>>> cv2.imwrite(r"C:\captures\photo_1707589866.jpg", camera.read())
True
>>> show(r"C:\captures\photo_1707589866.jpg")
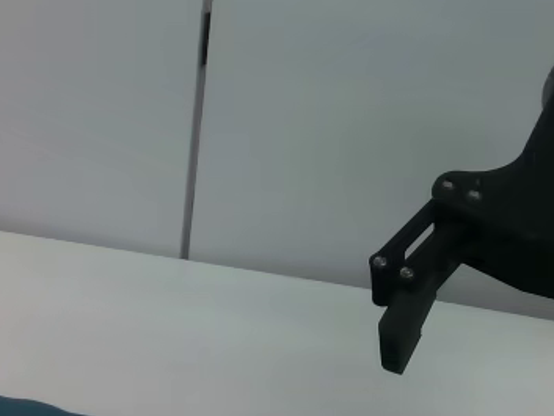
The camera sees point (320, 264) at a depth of 0.79 m.
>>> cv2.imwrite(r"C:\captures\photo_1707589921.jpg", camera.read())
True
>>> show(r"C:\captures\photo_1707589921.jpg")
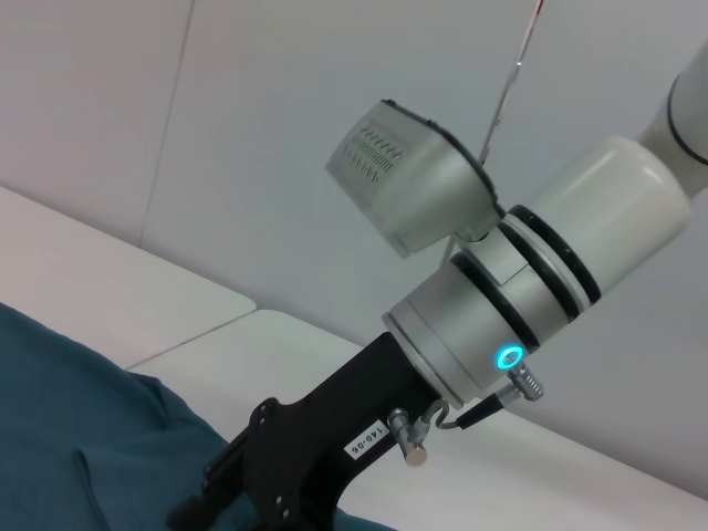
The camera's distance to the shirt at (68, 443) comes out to 0.46 m.
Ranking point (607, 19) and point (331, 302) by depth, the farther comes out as point (331, 302).
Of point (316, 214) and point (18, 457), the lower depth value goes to point (18, 457).
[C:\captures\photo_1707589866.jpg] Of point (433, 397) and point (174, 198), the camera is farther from point (174, 198).
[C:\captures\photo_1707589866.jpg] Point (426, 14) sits 0.71 m from the camera.
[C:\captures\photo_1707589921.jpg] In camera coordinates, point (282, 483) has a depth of 0.35 m.
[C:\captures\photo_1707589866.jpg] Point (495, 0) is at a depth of 0.70 m.
